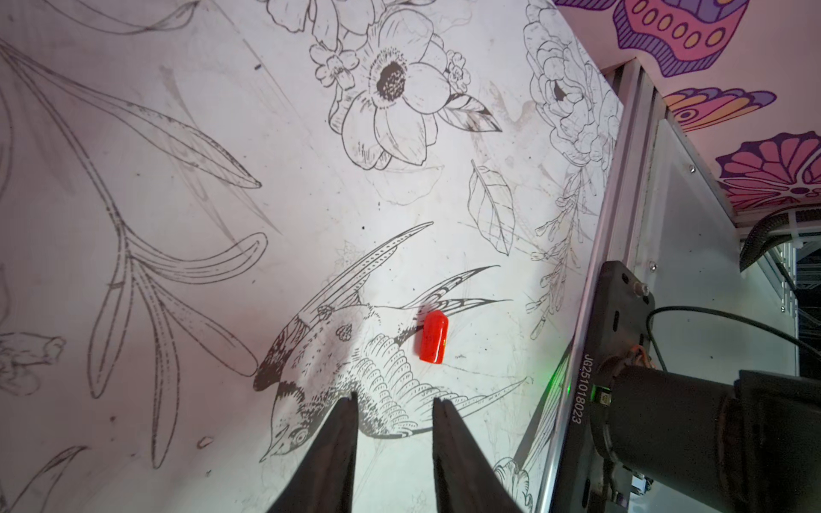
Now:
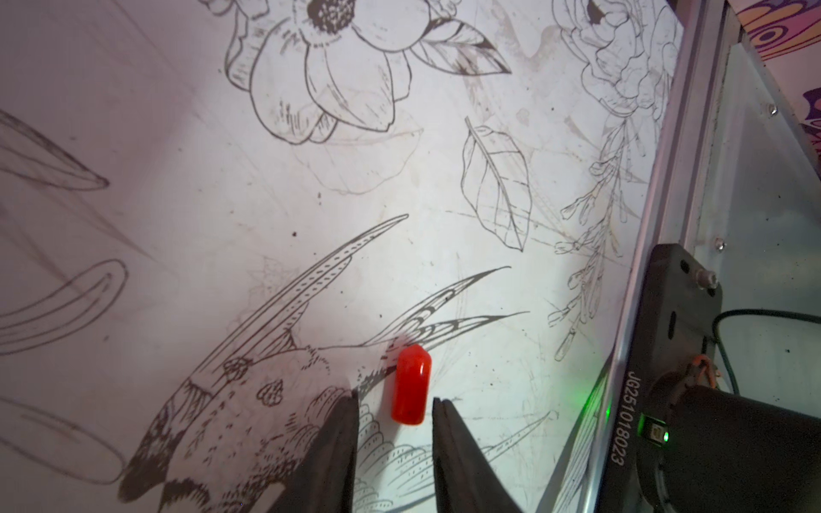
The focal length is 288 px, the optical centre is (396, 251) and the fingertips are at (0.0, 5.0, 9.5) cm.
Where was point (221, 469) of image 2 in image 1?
[312, 379]
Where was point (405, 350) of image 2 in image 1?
[429, 315]
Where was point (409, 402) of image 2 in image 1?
[431, 351]
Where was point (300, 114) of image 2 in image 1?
[370, 150]
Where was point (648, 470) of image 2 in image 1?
[597, 425]
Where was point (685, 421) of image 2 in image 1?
[624, 389]
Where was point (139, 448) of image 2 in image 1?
[266, 356]
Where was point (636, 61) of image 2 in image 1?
[589, 127]
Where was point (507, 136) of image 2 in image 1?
[498, 174]
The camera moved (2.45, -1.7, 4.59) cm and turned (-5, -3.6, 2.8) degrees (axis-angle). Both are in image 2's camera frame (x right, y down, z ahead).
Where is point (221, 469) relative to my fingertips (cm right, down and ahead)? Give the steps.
Same point in image 1: (312, 379)
Lens distortion: small
Corrected for the turn = (312, 379) rotated by (5, 3.6, -2.8) degrees = (339, 352)
Shift in x = 339 − 221 = 118 px
Pixels from centre = 339 − 396 = -57 px
Depth = (focal length × move right − pixels from centre × move ahead) ÷ shift = (288 × 2.45 − (-57) × 4.59) ÷ 118 = (705.6 − (-261.63)) ÷ 118 = 967.23 ÷ 118 = 8.2 cm
Right of the camera ≈ -5.0 cm
Down from the camera ≈ 5.8 cm
Offset = (right, down, depth) − fingertips = (-5.0, 5.8, 8.2) − (0.0, 5.0, 9.5) = (-5.0, 0.8, -1.3) cm
Between the fingers? maybe
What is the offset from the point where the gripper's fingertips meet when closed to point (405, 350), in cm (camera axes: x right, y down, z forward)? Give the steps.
Same point in image 1: (429, 315)
Lens distortion: small
Corrected for the turn = (429, 315) rotated by (5, 3.6, -2.8) degrees = (449, 287)
Shift in y = 287 − 350 = -63 px
Pixels from centre = 287 − 251 = 36 px
Depth = (focal length × move down − pixels from centre × move ahead) ÷ shift = (288 × (-1.7) − 36 × 4.59) ÷ (-63) = (-489.6 − 165.24) ÷ (-63) = -654.84 ÷ (-63) = 10.4 cm
Right of the camera ≈ 0.3 cm
Down from the camera ≈ 3.4 cm
Offset = (right, down, depth) − fingertips = (0.3, 3.4, 10.4) − (0.0, 5.0, 9.5) = (0.3, -1.6, 0.9) cm
Between the fingers? no
